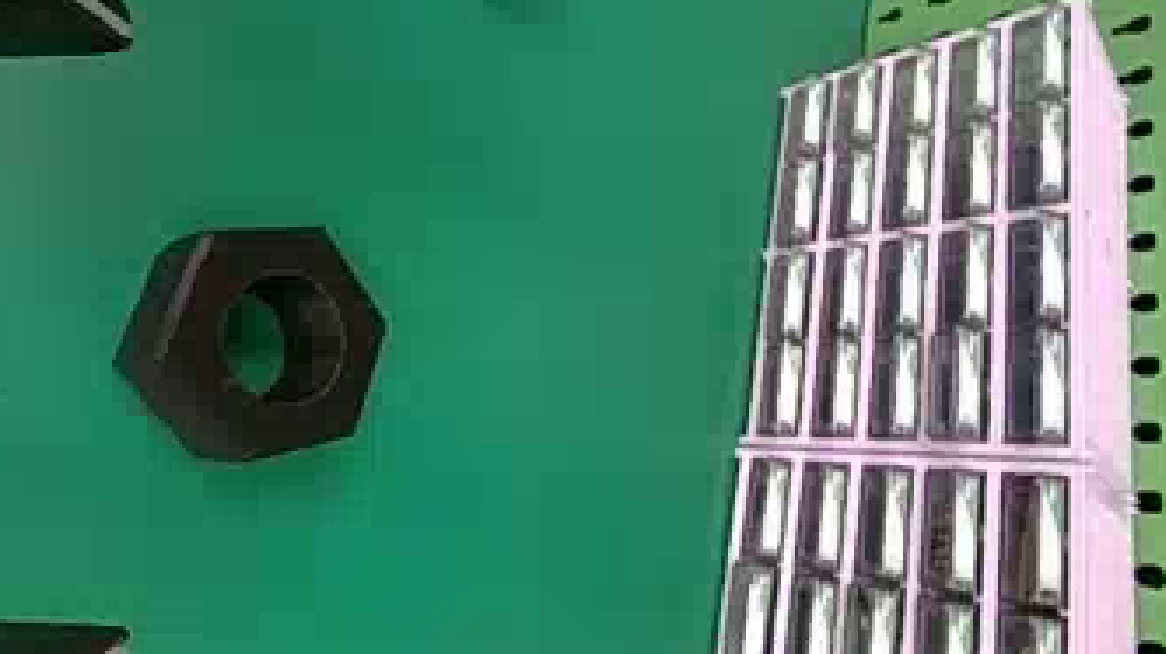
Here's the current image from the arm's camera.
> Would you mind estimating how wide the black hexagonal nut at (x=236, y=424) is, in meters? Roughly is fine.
0.10 meters.
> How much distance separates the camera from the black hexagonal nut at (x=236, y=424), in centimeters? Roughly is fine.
27 centimeters.
